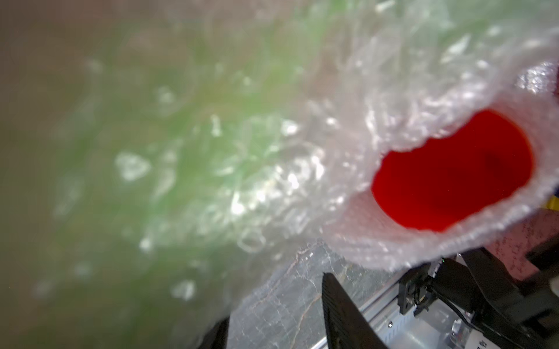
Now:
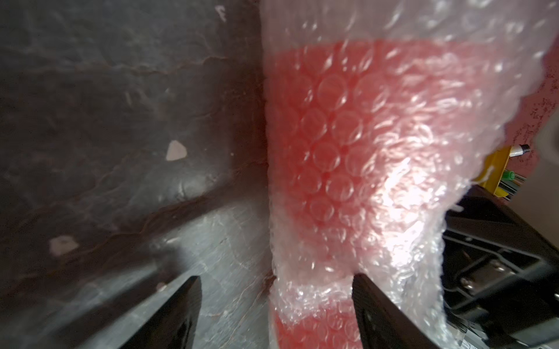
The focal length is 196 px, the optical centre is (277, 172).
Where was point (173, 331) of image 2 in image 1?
on the gripper
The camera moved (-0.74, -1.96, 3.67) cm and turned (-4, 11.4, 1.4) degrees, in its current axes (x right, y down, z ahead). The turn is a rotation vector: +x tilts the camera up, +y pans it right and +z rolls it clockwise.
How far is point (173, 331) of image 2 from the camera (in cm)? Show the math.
In image 1: it moves with the camera, so can't triangulate
Depth by eye ≈ 7.0 cm
